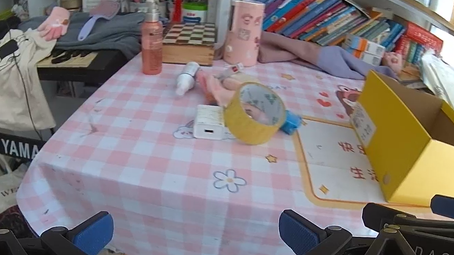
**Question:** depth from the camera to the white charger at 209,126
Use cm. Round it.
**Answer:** 35

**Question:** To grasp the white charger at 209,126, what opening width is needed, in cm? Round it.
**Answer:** 4

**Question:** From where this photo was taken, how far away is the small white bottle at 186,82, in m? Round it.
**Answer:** 0.45

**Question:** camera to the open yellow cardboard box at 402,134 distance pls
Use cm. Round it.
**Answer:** 27

